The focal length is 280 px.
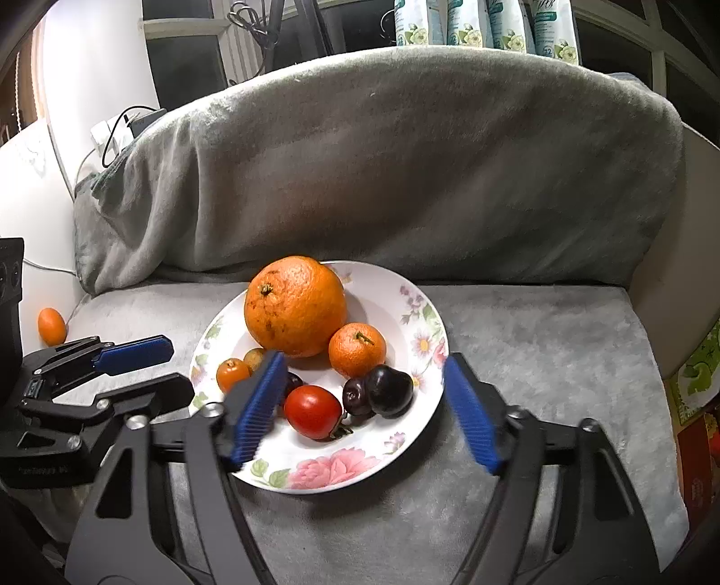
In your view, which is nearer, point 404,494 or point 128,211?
point 404,494

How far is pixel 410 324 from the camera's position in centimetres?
18.6

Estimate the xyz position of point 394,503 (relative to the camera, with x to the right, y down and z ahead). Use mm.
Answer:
(18, 121, 117)

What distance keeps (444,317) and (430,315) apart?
0.136ft

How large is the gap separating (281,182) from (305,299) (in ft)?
0.327

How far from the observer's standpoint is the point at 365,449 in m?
0.125

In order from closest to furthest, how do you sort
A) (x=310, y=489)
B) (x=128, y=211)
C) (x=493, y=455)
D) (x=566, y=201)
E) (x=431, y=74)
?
(x=493, y=455) < (x=310, y=489) < (x=431, y=74) < (x=566, y=201) < (x=128, y=211)

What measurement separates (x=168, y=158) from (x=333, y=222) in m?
0.186

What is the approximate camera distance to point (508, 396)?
5.97 inches

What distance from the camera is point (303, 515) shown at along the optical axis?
11.5cm

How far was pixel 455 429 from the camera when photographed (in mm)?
146

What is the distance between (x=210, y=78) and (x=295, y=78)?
0.929 meters

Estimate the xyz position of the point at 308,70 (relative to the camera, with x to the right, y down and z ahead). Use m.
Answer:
(-0.038, -0.150, 0.150)

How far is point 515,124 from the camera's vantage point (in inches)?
5.54

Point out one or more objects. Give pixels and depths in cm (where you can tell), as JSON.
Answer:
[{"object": "red tomato", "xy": [313, 412], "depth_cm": 14.0}, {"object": "small tangerine", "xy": [358, 349], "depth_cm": 16.4}, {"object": "white floral plate", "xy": [392, 293], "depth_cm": 20.8}, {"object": "blanket-draped backrest", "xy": [405, 180], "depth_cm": 18.9}, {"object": "loose kumquat", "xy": [52, 326]}]

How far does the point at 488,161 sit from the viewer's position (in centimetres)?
16.5

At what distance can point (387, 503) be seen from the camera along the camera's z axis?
11.7cm

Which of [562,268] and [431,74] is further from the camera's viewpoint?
[562,268]
